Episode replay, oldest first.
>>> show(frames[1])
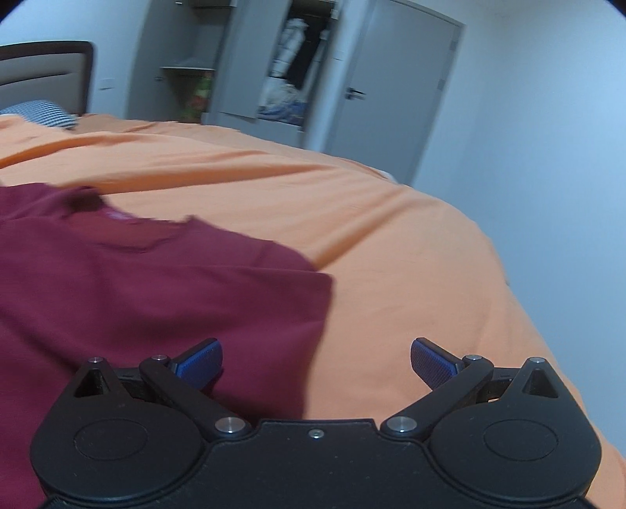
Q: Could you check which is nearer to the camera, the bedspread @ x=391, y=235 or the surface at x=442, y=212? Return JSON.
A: {"result": "bedspread @ x=391, y=235"}
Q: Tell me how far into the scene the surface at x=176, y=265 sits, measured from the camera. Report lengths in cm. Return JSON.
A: {"result_cm": 21.2}
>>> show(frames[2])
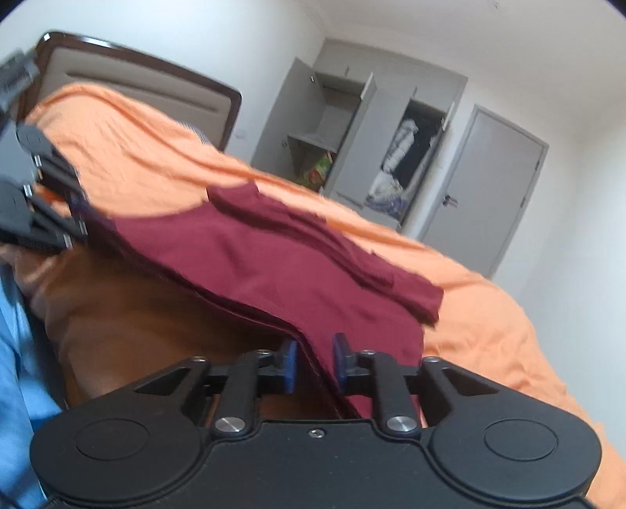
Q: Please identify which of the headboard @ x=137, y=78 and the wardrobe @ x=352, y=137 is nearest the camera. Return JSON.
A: {"result": "headboard"}
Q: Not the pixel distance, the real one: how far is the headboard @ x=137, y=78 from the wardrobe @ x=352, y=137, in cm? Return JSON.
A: {"result_cm": 198.1}
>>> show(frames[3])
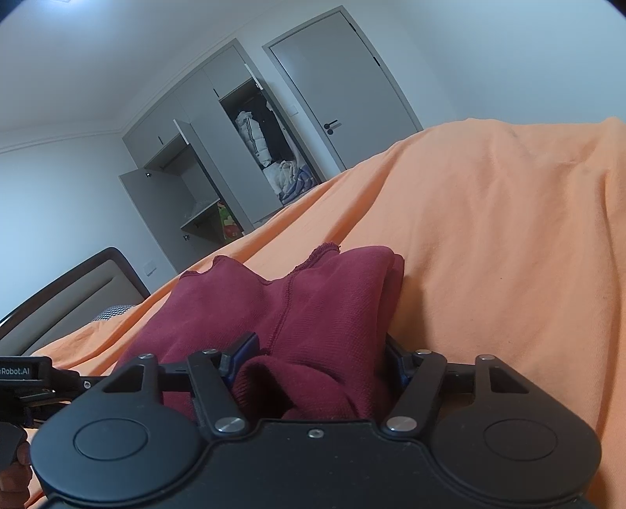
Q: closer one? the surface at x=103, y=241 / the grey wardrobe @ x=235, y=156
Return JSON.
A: {"result": "surface at x=103, y=241"}
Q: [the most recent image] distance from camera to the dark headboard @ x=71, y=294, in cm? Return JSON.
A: {"result_cm": 135.6}
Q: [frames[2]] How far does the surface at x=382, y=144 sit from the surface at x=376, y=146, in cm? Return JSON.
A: {"result_cm": 6.5}
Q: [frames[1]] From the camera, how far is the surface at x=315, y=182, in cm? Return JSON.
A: {"result_cm": 47.2}
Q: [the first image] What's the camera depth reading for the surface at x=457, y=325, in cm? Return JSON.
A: {"result_cm": 23.6}
